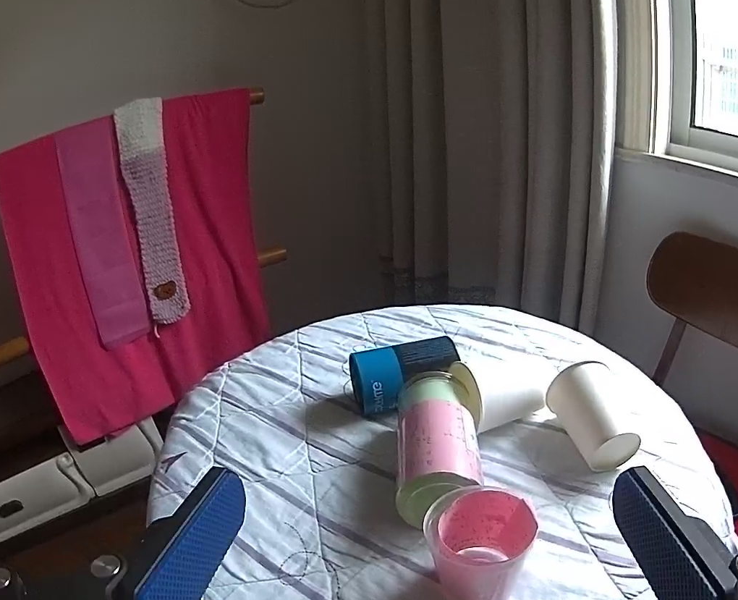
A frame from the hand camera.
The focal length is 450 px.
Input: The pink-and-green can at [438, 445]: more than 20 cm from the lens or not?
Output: Yes.
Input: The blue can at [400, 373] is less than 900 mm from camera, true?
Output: Yes.
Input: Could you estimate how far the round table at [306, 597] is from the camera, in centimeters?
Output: 26
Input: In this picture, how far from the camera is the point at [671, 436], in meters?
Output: 0.36
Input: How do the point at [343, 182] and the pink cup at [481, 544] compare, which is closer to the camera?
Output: pink cup at [481, 544]
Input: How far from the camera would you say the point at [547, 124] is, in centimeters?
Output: 87
